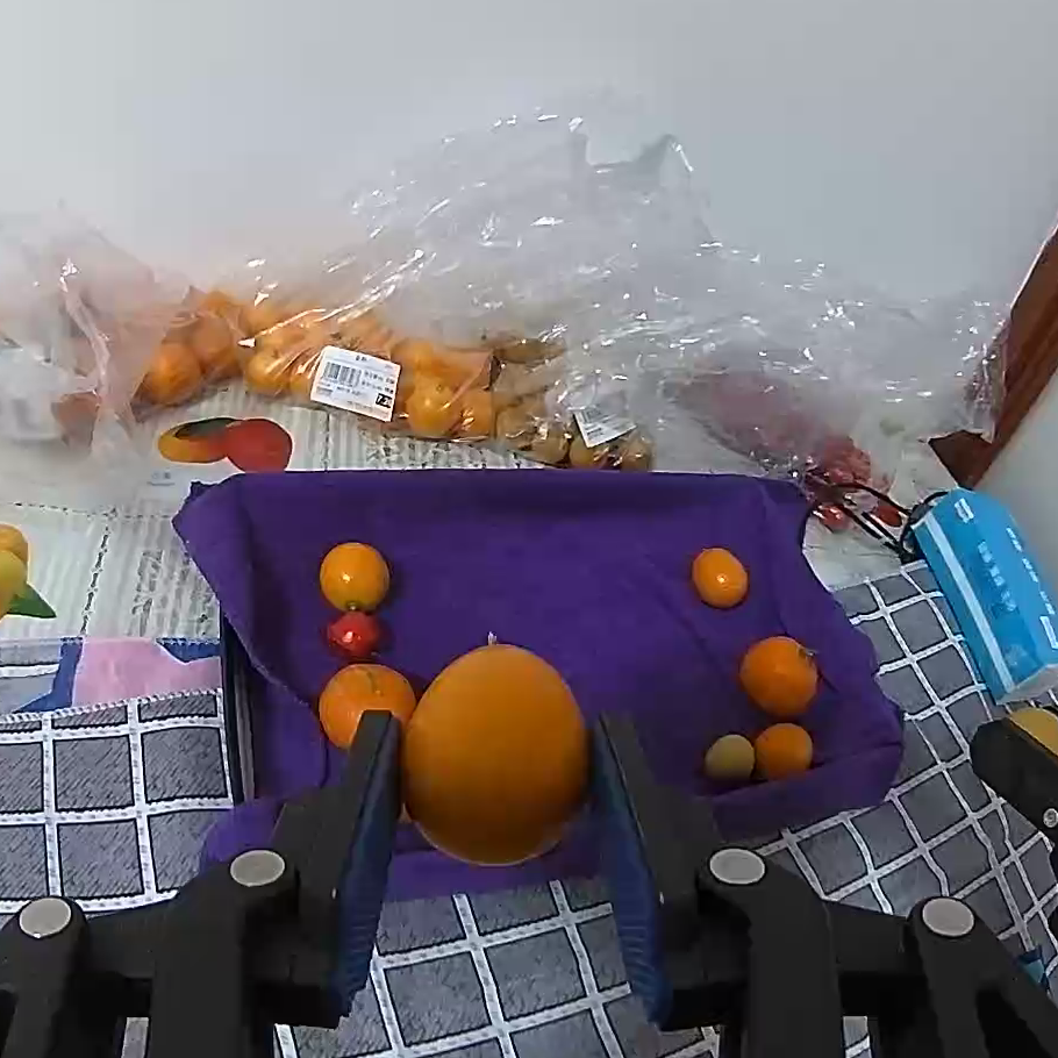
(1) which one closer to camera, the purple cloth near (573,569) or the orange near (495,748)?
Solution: Looks like the orange.
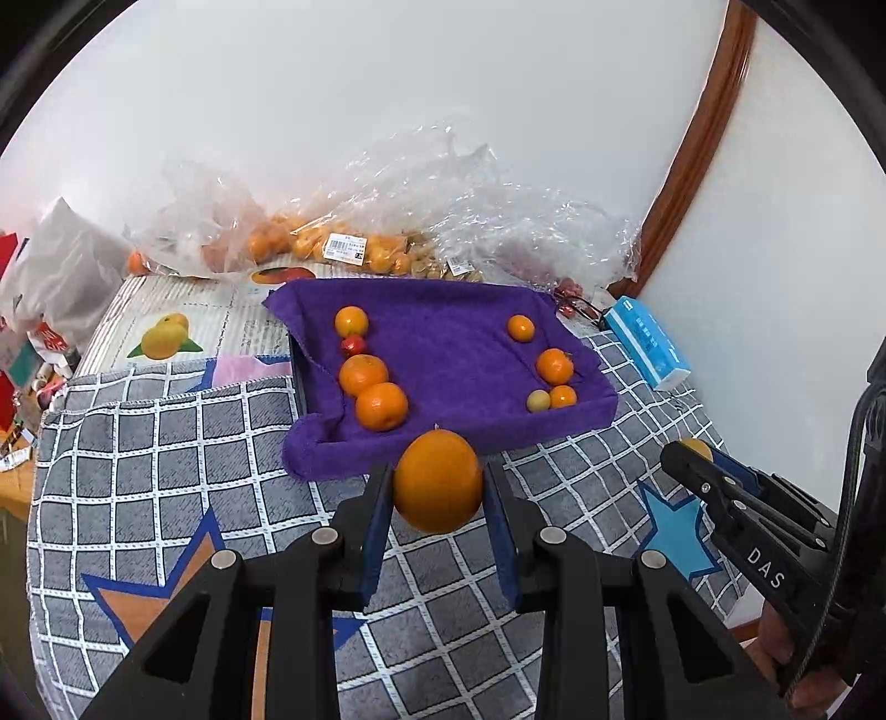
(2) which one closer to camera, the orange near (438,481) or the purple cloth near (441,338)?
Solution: Looks like the orange.
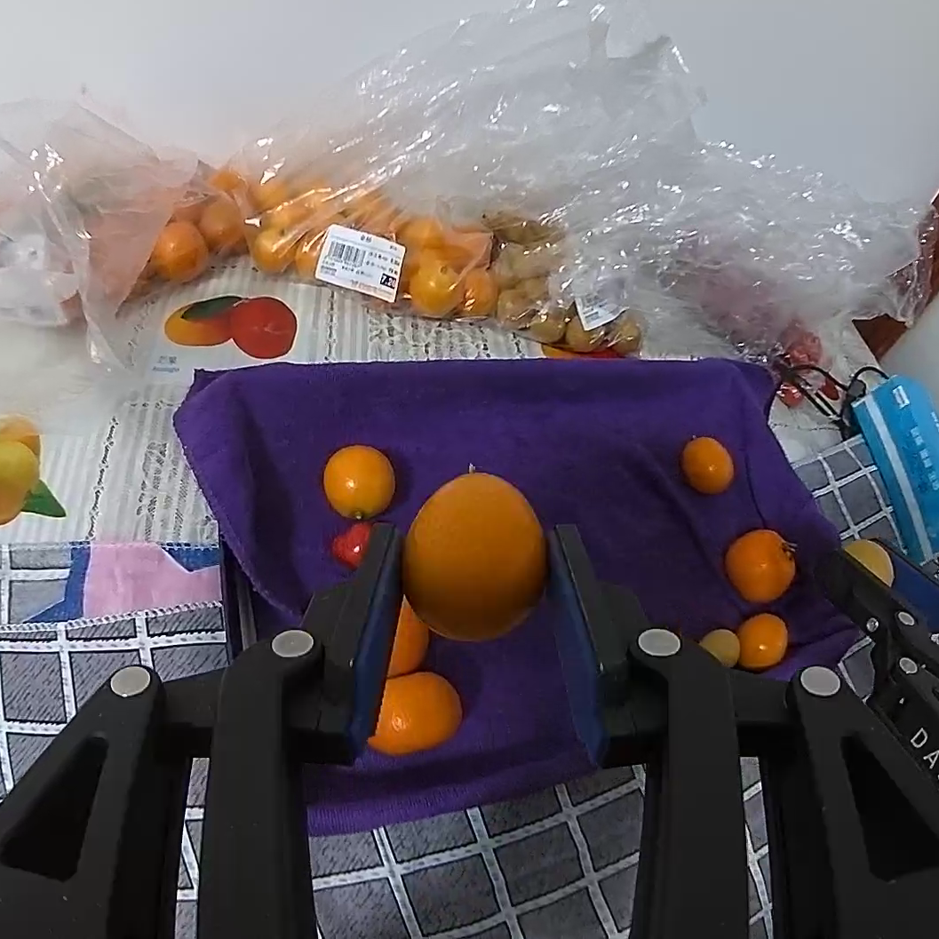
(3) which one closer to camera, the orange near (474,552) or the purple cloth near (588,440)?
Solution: Looks like the orange.
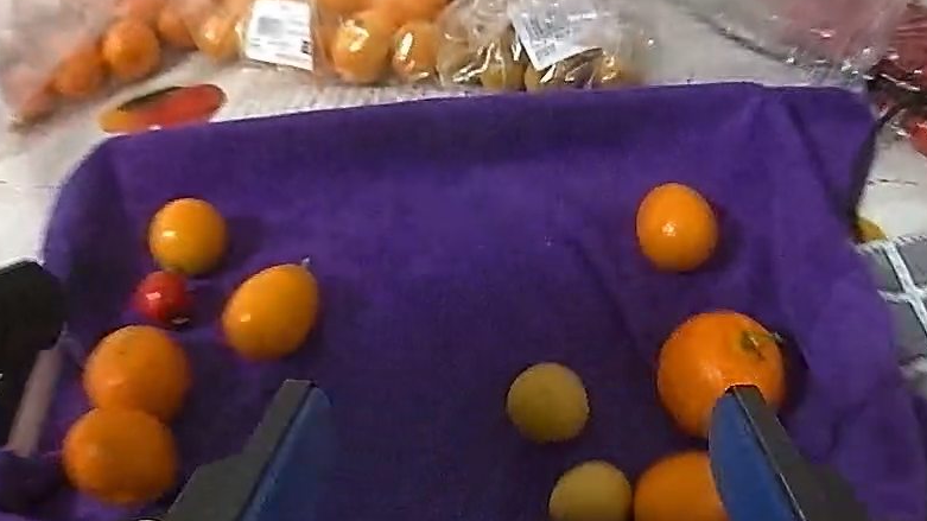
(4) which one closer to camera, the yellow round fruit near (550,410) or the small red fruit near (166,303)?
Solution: Looks like the yellow round fruit.
